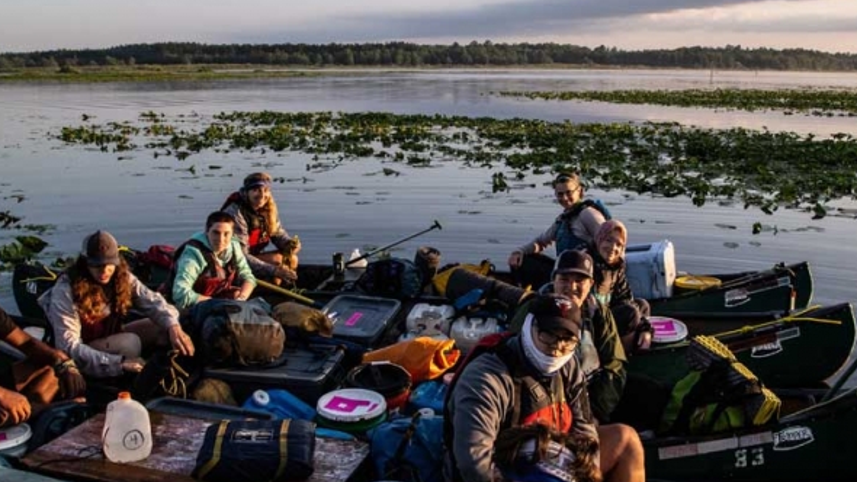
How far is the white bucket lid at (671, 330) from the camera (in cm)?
730.5
